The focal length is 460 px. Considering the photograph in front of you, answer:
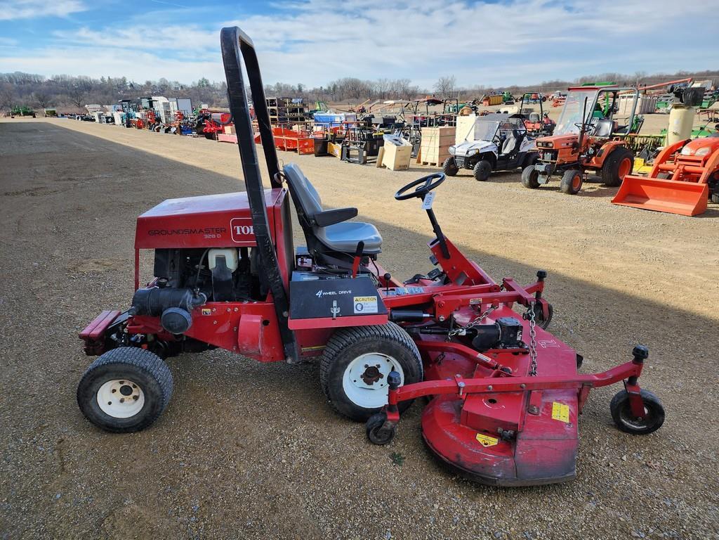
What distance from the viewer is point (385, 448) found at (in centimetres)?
266

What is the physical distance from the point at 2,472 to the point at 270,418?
143cm

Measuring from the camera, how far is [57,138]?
1013 inches

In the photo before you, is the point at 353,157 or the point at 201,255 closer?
the point at 201,255

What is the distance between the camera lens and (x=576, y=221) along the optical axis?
7.66 metres

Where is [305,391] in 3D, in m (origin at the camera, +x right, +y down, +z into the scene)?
(-0.37, 0.84, 3.21)

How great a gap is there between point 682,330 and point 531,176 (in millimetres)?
6901

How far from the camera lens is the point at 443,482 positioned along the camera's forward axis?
7.93 ft

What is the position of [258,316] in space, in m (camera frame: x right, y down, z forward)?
(-0.61, 0.28, 2.82)

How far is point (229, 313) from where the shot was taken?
9.29 ft

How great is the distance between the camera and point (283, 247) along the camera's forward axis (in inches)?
111

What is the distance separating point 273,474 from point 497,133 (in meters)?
11.2

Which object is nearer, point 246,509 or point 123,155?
point 246,509

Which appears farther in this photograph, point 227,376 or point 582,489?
point 227,376

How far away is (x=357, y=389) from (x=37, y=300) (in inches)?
148

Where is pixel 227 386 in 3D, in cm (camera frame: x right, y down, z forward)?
(-93, 82, 327)

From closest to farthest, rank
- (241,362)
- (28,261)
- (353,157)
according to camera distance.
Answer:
1. (241,362)
2. (28,261)
3. (353,157)

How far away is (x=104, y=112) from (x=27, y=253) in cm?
5868

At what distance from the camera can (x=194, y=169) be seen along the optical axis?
559 inches

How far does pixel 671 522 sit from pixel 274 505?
188 centimetres

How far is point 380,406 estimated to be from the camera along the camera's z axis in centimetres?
288

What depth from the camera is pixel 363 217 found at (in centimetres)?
814

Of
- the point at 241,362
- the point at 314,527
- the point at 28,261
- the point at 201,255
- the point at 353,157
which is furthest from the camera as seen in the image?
the point at 353,157
